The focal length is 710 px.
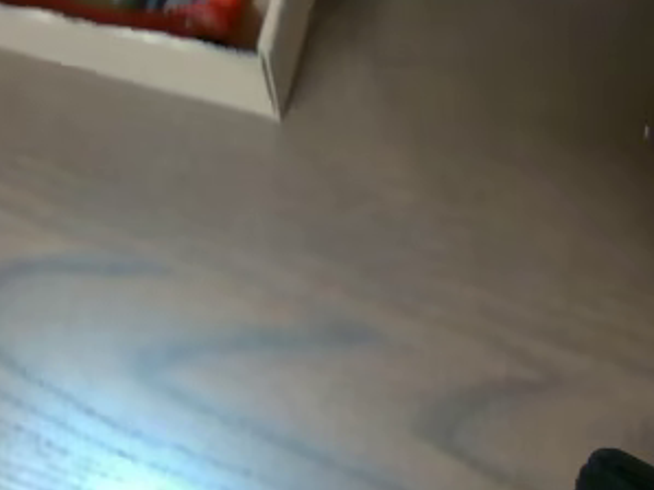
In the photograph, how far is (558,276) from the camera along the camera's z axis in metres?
0.336

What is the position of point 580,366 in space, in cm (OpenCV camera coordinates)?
(11.2, 5.4, 33.5)

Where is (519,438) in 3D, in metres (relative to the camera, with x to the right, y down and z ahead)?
(0.085, 0.087, 0.332)

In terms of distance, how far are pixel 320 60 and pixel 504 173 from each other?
0.100 metres

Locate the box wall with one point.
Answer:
(86, 49)

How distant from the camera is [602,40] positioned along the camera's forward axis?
0.342 m

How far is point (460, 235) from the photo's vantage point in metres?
0.336

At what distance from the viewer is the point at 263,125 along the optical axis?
33.6 cm

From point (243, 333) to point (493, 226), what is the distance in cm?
12.4

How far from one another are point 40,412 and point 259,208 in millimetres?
144

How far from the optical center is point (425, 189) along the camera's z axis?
33.7 centimetres

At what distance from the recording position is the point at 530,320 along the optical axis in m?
0.335

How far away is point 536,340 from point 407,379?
6.0 centimetres

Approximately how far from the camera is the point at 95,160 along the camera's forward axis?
0.333m

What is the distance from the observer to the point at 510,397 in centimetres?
33.3
